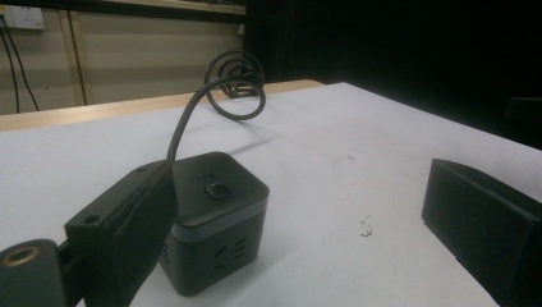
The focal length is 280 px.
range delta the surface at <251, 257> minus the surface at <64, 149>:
-8 cm
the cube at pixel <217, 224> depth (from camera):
14 cm
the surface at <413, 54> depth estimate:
80 cm
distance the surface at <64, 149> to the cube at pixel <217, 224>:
22 cm
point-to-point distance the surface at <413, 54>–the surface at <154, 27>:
116 cm
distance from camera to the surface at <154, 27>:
133 cm
